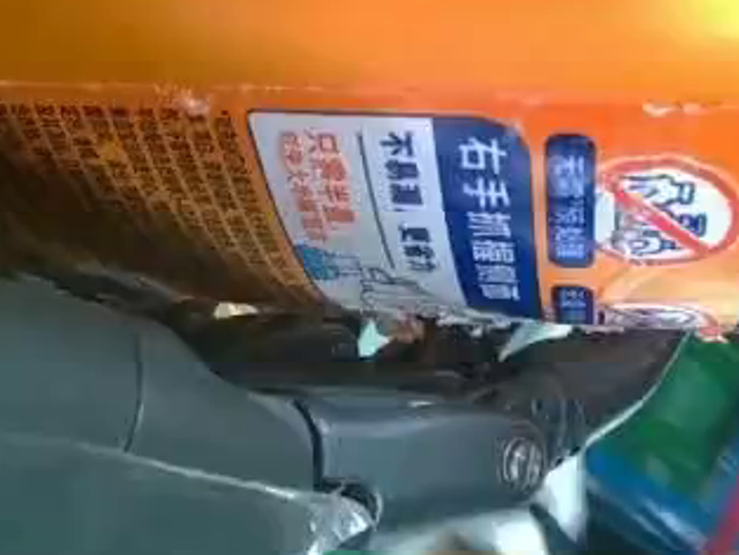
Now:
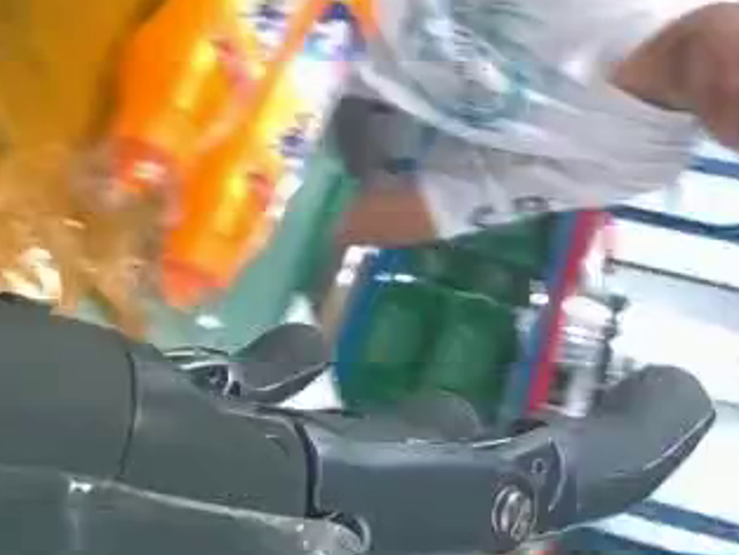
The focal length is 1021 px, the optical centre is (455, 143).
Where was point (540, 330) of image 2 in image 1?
out of view
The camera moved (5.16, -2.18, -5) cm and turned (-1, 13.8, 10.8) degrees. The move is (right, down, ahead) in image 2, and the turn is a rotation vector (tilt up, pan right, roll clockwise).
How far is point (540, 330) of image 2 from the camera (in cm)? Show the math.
Match in image 1: out of view, so can't triangulate
Depth by eye ≈ 309.9 cm
